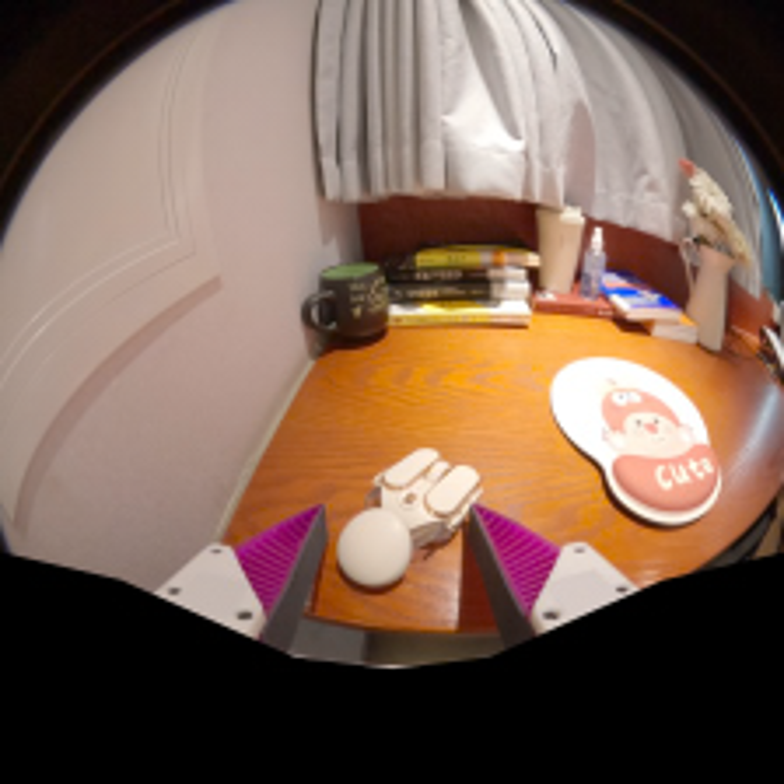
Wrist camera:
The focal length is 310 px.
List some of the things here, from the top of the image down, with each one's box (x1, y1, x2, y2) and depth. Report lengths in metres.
white cup: [536, 206, 584, 294]; 0.404 m
clear spray bottle: [581, 228, 606, 298]; 0.418 m
book: [382, 245, 539, 273]; 0.446 m
black mug: [301, 262, 388, 340]; 0.366 m
book: [385, 266, 528, 284]; 0.455 m
book: [388, 280, 532, 301]; 0.441 m
book: [532, 284, 616, 318]; 0.442 m
book: [388, 301, 532, 326]; 0.422 m
white round object: [550, 357, 721, 525]; 0.294 m
white plastic device: [374, 448, 483, 546]; 0.194 m
white round object: [336, 508, 413, 588]; 0.163 m
white plastic device: [154, 542, 266, 637]; 0.070 m
white plastic device: [532, 542, 640, 634]; 0.069 m

